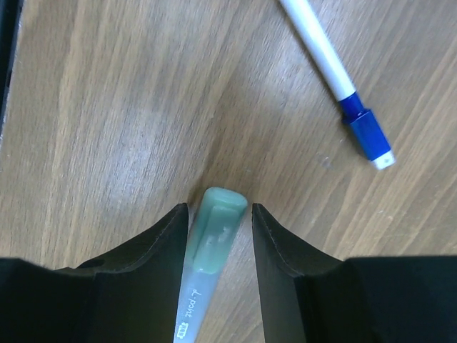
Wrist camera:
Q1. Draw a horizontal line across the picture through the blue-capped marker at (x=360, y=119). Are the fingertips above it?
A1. nope

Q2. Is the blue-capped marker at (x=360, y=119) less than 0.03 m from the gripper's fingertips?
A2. nope

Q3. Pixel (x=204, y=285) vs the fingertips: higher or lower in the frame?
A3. lower

